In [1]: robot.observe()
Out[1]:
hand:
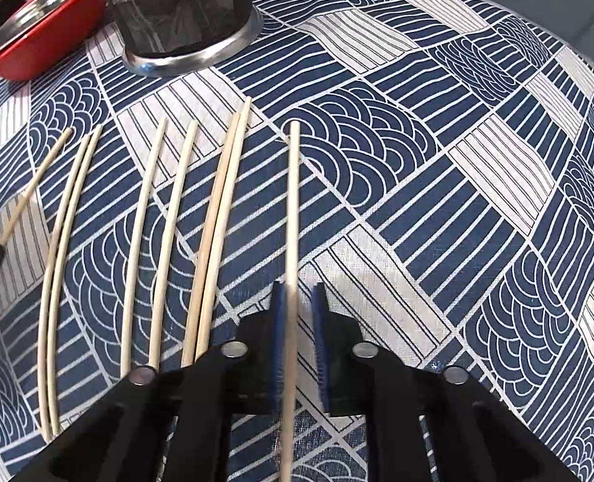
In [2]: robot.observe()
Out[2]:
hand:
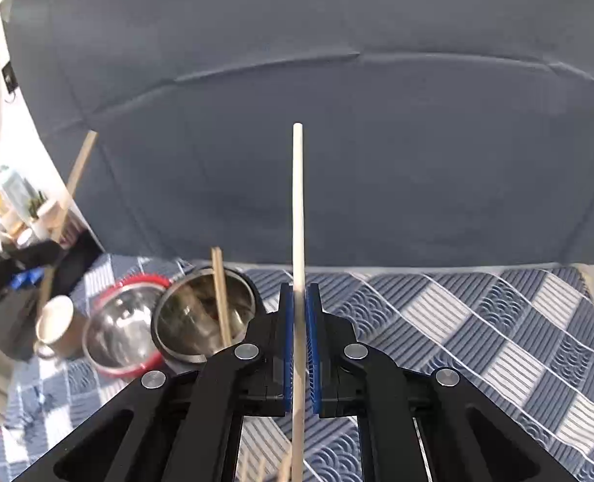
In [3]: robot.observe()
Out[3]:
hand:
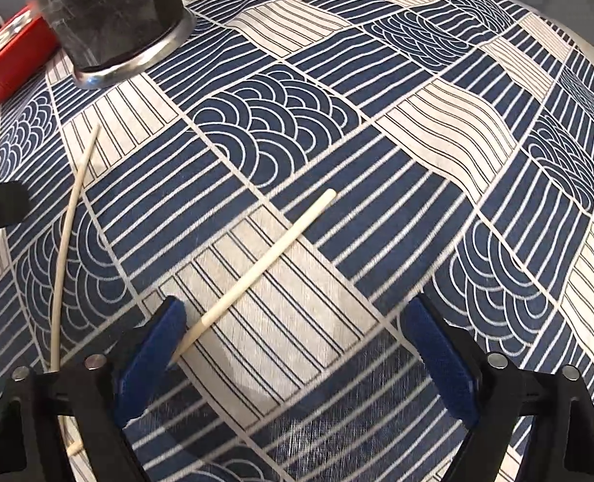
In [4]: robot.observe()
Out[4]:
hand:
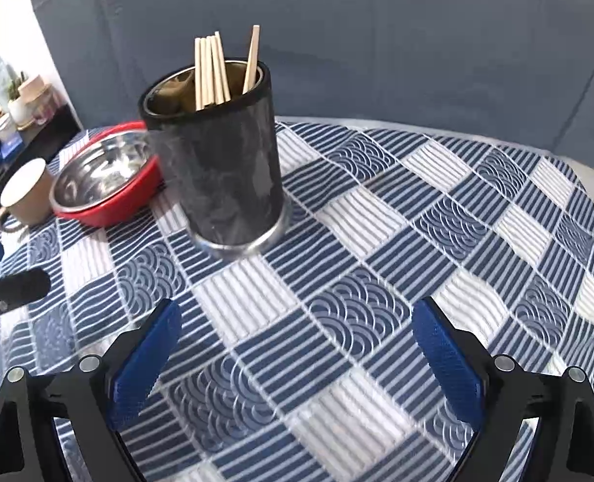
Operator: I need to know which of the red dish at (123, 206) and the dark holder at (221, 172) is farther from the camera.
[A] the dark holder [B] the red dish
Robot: [B] the red dish
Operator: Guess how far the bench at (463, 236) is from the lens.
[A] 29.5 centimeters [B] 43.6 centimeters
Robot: [A] 29.5 centimeters
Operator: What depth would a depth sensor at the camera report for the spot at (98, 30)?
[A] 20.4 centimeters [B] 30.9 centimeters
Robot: [B] 30.9 centimeters
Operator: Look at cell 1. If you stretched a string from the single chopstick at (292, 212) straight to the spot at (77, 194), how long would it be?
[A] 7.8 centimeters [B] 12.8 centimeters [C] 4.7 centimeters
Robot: [B] 12.8 centimeters
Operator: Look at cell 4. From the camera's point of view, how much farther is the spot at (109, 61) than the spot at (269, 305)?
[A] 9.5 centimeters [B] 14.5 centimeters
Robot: [A] 9.5 centimeters
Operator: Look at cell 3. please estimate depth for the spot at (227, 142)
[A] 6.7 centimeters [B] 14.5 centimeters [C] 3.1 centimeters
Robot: [B] 14.5 centimeters
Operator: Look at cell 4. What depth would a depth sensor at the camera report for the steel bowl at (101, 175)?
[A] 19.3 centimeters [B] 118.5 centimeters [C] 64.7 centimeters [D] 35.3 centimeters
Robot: [D] 35.3 centimeters
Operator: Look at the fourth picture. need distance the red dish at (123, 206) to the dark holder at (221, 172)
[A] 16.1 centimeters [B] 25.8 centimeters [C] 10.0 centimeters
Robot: [A] 16.1 centimeters
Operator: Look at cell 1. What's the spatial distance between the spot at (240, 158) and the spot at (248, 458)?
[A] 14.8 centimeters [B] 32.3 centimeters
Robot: [A] 14.8 centimeters
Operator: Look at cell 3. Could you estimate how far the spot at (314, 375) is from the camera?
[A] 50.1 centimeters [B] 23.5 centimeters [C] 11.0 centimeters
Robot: [C] 11.0 centimeters
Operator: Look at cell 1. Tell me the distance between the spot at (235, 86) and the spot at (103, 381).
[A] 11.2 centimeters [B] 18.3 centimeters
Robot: [B] 18.3 centimeters
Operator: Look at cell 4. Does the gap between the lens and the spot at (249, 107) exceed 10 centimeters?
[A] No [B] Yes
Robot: [B] Yes
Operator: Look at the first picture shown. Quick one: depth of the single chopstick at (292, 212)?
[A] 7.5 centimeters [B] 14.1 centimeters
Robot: [B] 14.1 centimeters
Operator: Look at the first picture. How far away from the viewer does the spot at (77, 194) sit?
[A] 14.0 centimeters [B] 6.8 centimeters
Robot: [A] 14.0 centimeters
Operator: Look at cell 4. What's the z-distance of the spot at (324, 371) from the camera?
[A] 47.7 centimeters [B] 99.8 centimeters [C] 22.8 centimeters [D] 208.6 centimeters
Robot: [C] 22.8 centimeters
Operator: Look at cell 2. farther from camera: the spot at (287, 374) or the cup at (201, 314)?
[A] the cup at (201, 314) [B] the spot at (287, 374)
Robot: [A] the cup at (201, 314)
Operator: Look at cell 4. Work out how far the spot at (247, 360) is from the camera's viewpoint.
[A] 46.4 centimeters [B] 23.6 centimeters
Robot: [B] 23.6 centimeters
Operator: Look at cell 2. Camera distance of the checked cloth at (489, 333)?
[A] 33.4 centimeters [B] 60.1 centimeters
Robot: [A] 33.4 centimeters
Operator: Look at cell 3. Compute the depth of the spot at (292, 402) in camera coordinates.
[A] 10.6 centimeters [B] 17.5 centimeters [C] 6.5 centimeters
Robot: [A] 10.6 centimeters
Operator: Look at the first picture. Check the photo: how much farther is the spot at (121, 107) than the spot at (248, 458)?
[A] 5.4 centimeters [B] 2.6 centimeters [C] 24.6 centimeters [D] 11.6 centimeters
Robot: [A] 5.4 centimeters
